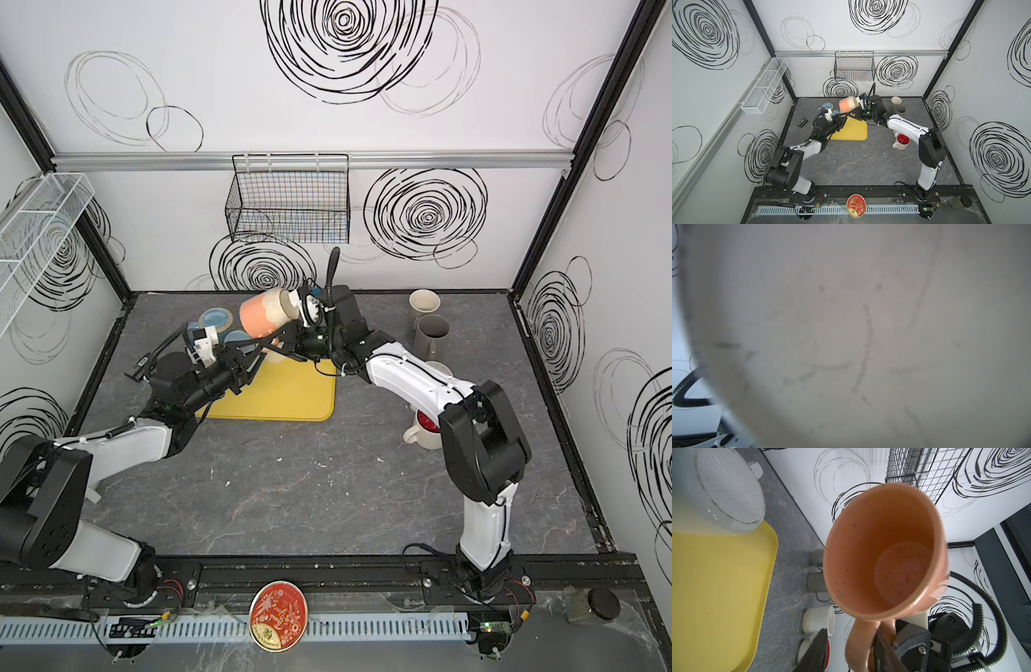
Work out where to send the fingers, relative to themselves, to reach the handle at pixel (x=854, y=653). -> Right: 3mm, down: 1mm, back: 12mm
